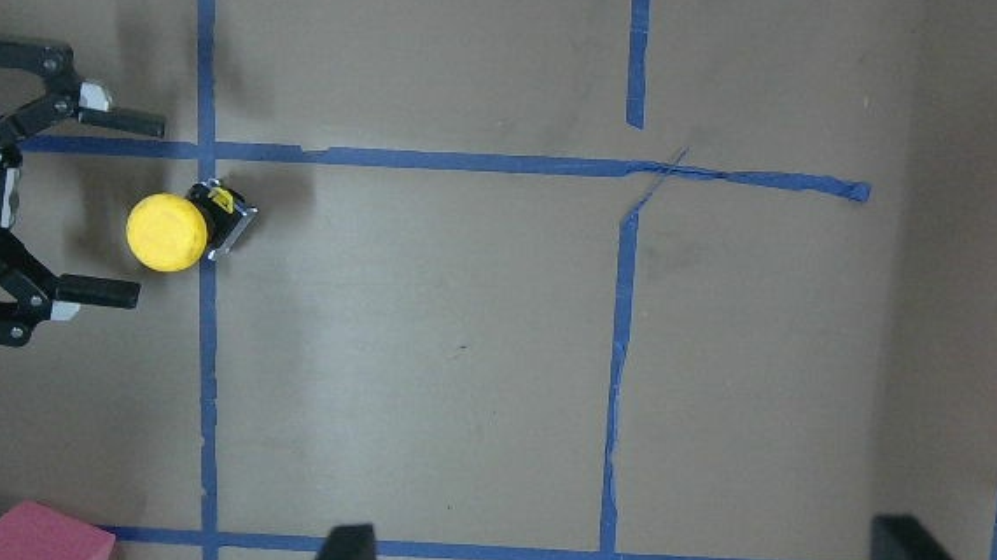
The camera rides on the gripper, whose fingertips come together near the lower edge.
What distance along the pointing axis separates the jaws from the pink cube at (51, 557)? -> 11.2 in
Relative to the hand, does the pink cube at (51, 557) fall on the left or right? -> left
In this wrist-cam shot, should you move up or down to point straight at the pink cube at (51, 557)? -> down
